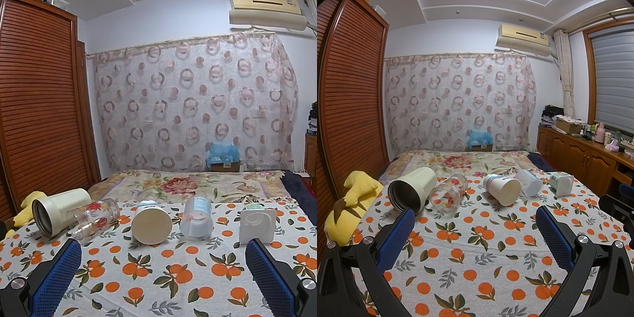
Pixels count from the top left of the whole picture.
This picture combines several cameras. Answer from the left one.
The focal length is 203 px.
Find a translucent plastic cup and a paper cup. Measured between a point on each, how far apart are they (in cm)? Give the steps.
Translucent plastic cup: pixel (197, 218), depth: about 34.6 cm
Paper cup: pixel (151, 224), depth: about 34.6 cm
Difference in the image plane: about 8.1 cm
Depth difference = 34.6 - 34.6 = 0.0 cm
Total distance = sqrt(difference in the image plane^2 + depth difference^2) = sqrt(8.1^2 + 0.0^2) = 8.1 cm
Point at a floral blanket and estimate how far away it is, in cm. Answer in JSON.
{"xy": [191, 186], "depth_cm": 134.5}
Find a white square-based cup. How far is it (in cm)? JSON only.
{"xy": [256, 224], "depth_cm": 31.0}
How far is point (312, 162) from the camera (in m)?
1.744
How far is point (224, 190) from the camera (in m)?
1.221
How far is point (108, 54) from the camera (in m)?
2.043
